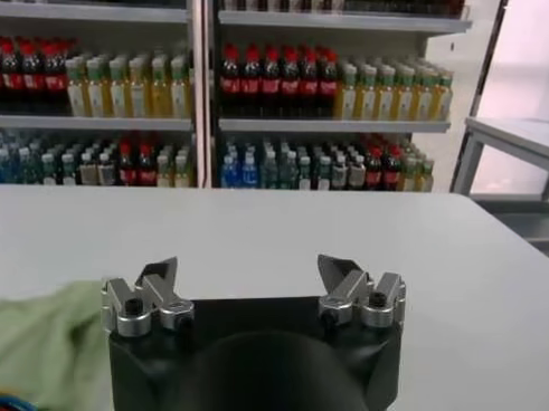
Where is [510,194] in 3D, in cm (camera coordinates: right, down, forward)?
(145.7, -6.5, 235.3)

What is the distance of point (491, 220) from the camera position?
0.563 m

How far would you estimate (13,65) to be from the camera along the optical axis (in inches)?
48.42

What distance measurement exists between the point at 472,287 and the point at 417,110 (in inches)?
45.40

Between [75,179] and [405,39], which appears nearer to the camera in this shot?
[75,179]

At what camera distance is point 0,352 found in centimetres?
28.7

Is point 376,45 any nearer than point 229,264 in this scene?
No

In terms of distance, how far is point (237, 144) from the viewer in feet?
5.307

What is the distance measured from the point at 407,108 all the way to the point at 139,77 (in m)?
0.990

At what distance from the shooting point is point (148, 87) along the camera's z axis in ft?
4.315

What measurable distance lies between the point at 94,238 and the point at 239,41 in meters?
1.298

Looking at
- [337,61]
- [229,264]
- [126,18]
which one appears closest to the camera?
[229,264]

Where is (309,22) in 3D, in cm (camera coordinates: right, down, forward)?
(11.5, -61.7, 126.2)

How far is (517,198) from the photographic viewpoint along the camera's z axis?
234.7 cm

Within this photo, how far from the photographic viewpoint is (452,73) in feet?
4.596

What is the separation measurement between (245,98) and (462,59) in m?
0.819

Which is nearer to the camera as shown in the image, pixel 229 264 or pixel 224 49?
pixel 229 264

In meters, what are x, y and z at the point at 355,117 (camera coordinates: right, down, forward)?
(0.301, -0.330, 1.416)

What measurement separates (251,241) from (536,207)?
2521 millimetres

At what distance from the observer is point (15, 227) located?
460mm

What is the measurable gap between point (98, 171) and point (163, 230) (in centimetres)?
105.4

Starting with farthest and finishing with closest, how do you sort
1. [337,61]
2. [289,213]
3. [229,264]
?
[337,61]
[289,213]
[229,264]

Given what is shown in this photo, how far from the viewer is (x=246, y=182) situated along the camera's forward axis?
1.441 meters
